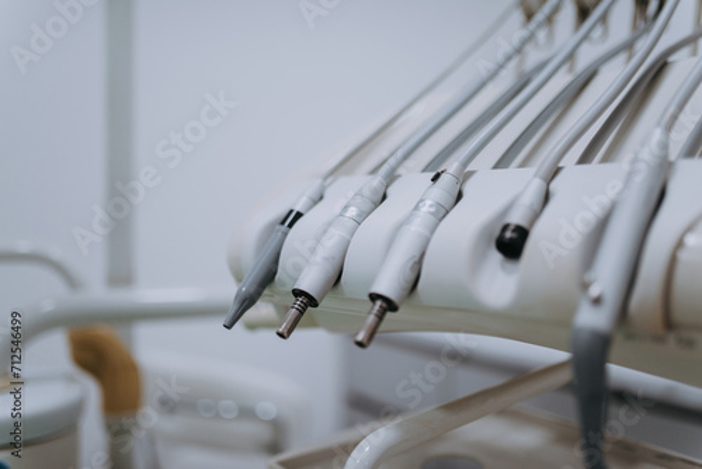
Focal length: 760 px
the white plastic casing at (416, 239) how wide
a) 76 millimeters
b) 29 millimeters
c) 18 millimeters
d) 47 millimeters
c) 18 millimeters
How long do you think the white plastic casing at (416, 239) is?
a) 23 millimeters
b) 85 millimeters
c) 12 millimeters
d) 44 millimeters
b) 85 millimeters
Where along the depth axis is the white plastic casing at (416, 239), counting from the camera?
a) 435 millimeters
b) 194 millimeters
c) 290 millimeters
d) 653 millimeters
a) 435 millimeters
